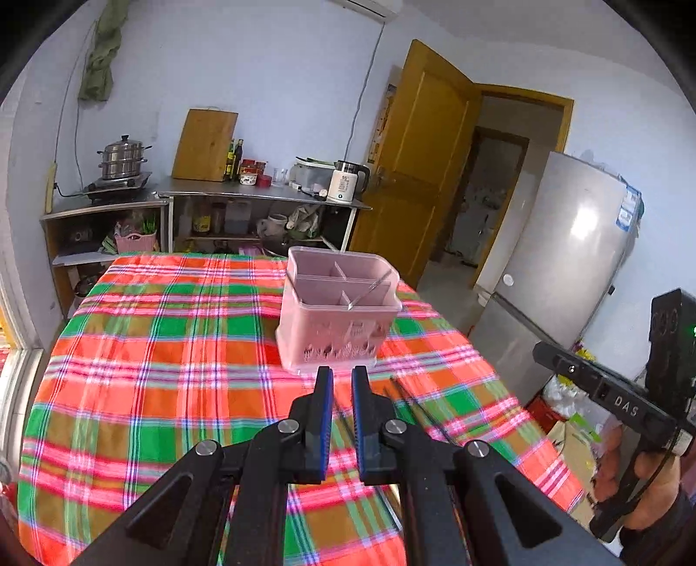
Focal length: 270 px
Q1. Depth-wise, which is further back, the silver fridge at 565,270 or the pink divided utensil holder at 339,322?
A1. silver fridge

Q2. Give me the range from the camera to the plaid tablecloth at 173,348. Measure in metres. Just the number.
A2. 0.3

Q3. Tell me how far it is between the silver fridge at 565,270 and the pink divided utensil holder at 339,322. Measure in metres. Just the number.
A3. 1.1

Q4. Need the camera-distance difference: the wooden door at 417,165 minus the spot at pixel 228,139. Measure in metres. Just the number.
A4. 0.4

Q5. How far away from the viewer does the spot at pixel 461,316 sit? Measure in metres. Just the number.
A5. 2.3

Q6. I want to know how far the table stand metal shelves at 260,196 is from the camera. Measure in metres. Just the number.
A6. 1.2

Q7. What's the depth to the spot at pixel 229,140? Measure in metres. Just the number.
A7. 1.2

